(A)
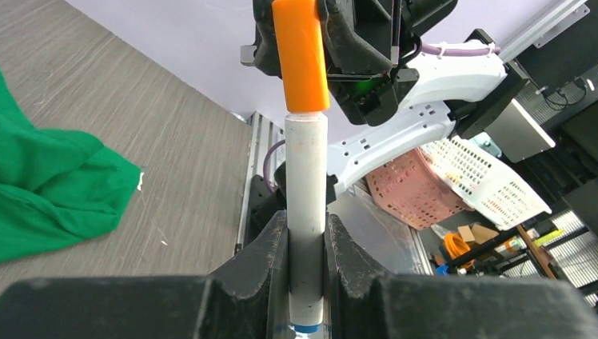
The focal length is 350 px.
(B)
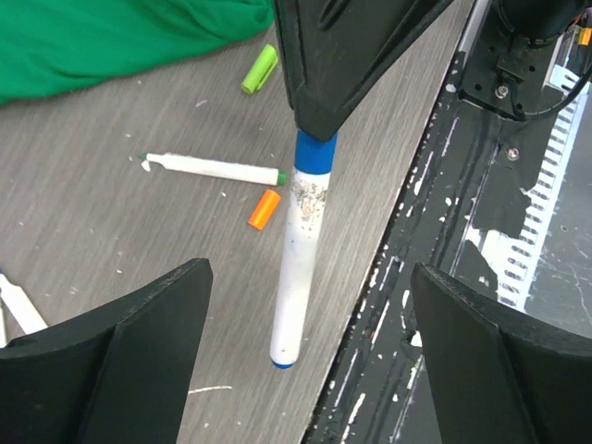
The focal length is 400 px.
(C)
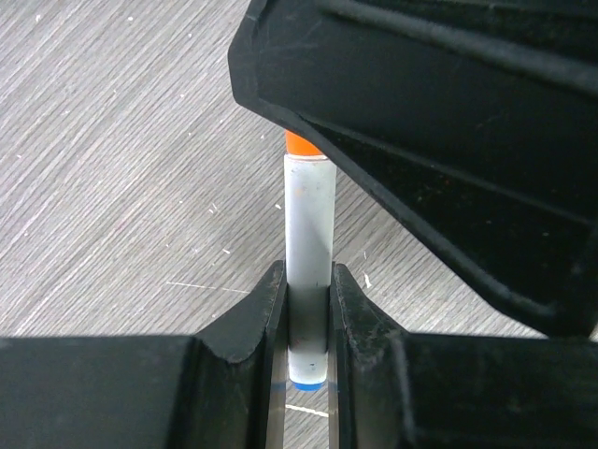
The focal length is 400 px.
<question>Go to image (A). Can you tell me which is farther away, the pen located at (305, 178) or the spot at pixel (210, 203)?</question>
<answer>the spot at pixel (210, 203)</answer>
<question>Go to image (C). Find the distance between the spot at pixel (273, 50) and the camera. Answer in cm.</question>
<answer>7 centimeters</answer>
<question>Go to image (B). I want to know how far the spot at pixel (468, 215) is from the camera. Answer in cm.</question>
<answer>33 centimeters</answer>
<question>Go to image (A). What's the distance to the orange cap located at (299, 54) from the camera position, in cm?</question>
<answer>9 centimeters</answer>
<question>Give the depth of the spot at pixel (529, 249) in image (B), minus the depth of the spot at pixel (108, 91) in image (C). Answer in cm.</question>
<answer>11 centimeters</answer>
